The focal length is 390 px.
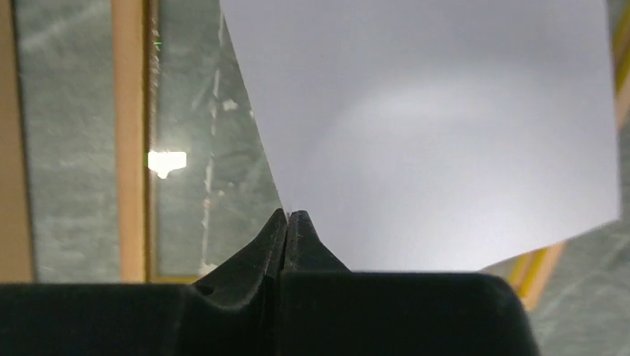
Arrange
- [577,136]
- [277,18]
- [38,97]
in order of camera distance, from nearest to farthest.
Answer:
[277,18]
[38,97]
[577,136]

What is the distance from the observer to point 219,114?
24.0cm

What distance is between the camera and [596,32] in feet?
0.765

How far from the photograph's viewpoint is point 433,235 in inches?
9.17

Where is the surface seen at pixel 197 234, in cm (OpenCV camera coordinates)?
(-8.2, 3.9, 27.2)

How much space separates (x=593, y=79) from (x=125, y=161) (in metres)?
0.283

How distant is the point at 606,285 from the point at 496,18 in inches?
12.56

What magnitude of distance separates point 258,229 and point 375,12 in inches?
6.39

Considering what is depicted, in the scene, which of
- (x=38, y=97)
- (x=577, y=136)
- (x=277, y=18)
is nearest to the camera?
(x=277, y=18)

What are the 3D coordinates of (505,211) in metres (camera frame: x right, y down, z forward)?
(0.113, 0.020, 0.234)

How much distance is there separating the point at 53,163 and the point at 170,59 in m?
0.097

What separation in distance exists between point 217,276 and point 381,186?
0.152 metres

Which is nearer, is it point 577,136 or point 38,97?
point 38,97

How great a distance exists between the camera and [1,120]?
0.214 m

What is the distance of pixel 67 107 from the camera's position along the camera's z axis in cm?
22.0

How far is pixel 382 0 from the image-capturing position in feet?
0.662

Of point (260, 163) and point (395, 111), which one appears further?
point (260, 163)

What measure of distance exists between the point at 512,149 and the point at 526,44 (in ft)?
0.196

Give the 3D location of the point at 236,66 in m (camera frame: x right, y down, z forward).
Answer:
(-0.047, -0.066, 0.229)

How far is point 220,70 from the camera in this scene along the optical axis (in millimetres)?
229

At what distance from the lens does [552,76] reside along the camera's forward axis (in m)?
0.227

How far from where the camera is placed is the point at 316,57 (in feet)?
0.660

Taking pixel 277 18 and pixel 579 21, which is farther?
pixel 579 21
